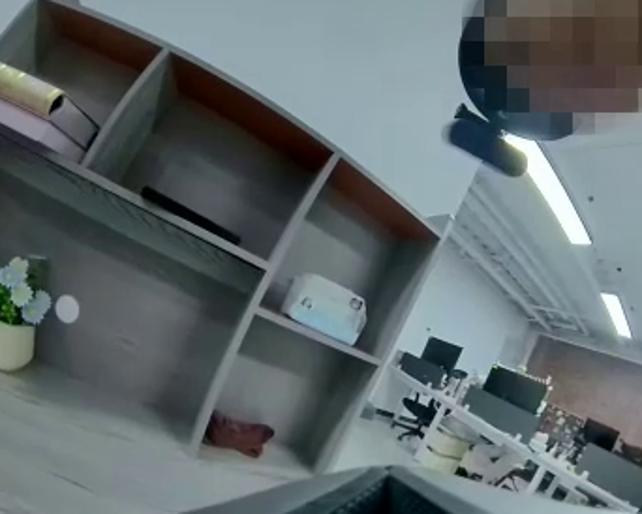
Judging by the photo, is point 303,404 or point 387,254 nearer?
point 303,404

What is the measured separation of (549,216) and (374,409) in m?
2.838

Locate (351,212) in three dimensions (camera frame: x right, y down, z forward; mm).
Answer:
(61, -90, 585)

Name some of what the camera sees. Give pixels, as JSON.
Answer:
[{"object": "flower pot", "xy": [0, 331]}]

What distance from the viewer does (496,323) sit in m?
3.662

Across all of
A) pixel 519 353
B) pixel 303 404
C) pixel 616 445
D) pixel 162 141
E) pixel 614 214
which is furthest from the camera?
pixel 519 353

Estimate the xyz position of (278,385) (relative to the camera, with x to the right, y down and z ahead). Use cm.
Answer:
(-9.3, 25.2, 53.3)

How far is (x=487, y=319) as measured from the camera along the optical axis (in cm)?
360.5

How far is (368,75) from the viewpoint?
597 millimetres

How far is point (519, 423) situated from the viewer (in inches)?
60.93

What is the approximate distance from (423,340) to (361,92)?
3.287 m

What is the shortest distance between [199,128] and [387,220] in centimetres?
38.2

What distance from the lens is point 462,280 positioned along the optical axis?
3514 millimetres

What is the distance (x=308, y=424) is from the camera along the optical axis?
54.6cm

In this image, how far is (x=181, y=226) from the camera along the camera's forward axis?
0.388m

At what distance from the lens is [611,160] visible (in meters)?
1.351

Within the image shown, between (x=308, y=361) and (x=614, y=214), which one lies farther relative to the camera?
(x=614, y=214)

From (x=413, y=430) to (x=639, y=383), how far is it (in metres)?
3.506
